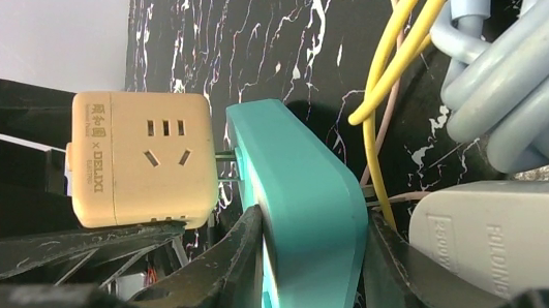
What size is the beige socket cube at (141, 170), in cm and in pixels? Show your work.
True span ≈ 5.7 cm
Edges: (141, 222), (143, 93)
Span in pixels = √((143 − 141)² + (222 − 93)²) = 129 px
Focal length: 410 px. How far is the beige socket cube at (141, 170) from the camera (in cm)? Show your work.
Distance from the camera = focal length × true span ÷ span in pixels = 410 × 5.7 ÷ 129 = 18.1 cm
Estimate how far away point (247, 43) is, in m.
0.273
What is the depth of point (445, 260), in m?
0.093
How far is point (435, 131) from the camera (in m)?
0.152
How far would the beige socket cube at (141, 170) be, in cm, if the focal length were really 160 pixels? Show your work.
Distance from the camera = focal length × true span ÷ span in pixels = 160 × 5.7 ÷ 129 = 7.1 cm
